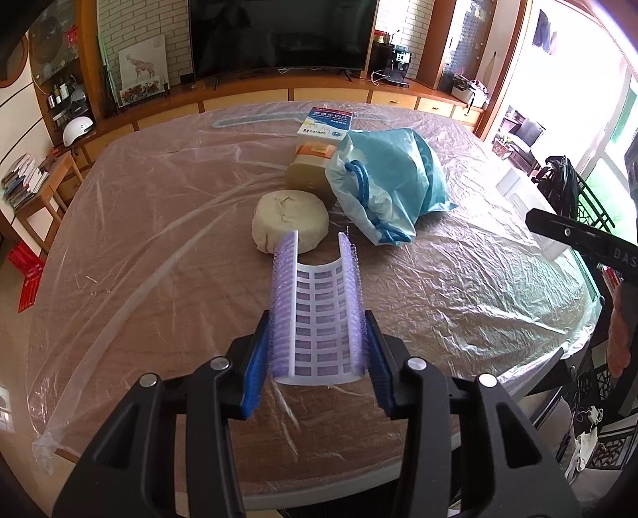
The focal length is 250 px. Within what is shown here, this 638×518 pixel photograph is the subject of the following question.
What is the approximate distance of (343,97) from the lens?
1.406 metres

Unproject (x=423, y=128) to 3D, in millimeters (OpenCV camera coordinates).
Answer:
(177, -217, 334)

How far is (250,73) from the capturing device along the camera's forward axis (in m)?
1.322

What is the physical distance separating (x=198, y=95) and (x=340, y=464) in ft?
5.573

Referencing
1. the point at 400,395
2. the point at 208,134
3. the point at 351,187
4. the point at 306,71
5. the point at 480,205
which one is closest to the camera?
the point at 400,395

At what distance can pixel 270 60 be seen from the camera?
1.210 meters

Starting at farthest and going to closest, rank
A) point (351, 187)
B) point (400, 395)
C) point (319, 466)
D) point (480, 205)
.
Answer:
point (480, 205) > point (351, 187) > point (319, 466) > point (400, 395)

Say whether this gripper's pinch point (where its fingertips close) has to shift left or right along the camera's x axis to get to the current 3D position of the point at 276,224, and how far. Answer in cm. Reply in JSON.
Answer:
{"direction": "left", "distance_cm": 2.5}

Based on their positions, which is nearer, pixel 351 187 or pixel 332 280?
pixel 332 280

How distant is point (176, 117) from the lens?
115.5 centimetres

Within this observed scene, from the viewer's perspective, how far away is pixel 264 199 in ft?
0.556

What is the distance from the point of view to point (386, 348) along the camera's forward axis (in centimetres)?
8.2

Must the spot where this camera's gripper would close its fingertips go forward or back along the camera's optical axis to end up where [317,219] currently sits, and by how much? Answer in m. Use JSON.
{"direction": "forward", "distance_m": 0.035}

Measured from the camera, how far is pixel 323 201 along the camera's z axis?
0.195m

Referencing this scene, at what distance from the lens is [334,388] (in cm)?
12.7

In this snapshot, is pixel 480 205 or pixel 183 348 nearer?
pixel 183 348

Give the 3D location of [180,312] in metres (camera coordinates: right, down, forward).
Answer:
(-0.091, 0.035, 0.142)

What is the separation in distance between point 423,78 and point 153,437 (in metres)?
2.691

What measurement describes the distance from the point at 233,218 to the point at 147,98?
1.810 metres

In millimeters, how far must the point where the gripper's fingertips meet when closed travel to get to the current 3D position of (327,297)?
37

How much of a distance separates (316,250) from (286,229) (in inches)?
1.33

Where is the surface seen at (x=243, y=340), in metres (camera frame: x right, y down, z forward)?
(-0.028, 0.031, 0.088)

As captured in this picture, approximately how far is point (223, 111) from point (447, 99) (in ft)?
6.979

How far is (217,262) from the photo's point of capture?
0.166 meters

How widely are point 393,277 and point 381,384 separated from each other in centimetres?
10.9

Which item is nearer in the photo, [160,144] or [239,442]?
[239,442]

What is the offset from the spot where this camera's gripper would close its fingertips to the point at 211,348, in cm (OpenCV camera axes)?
(-6.4, 1.9, 0.2)
